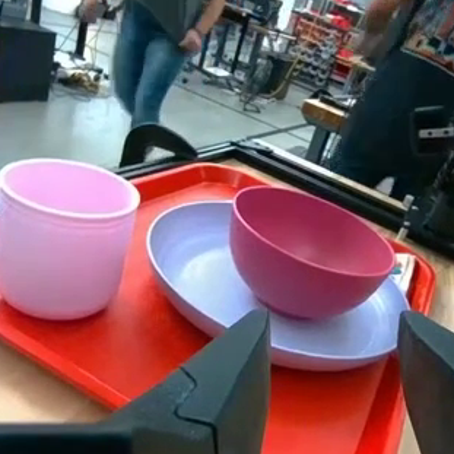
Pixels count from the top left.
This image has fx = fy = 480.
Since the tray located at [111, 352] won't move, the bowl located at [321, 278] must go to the left in the image to meet it.
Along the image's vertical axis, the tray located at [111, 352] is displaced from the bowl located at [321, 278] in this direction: down.
